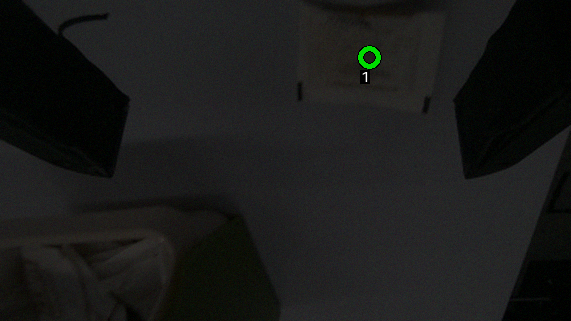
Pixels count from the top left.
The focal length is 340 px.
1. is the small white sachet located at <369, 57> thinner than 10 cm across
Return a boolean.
true
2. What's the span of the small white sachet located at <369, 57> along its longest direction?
I'd guess 6.6 cm.
